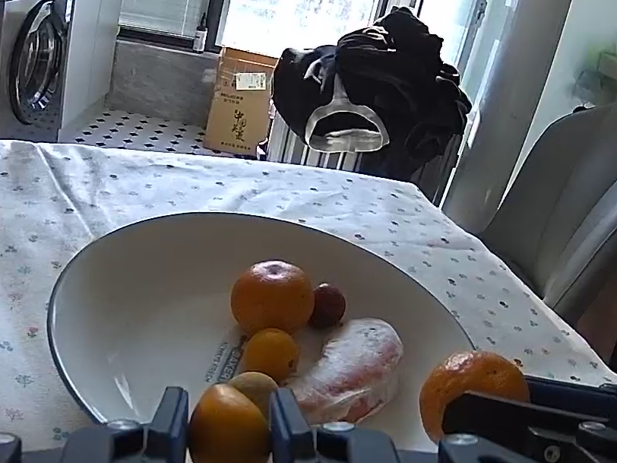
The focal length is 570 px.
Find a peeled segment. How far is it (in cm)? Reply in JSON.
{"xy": [353, 378], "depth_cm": 25.6}
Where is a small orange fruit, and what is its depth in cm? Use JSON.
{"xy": [273, 293], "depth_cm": 28.1}
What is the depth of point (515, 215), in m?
1.190
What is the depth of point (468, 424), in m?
0.162
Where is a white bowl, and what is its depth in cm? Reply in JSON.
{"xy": [138, 310], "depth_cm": 28.3}
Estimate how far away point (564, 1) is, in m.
1.011
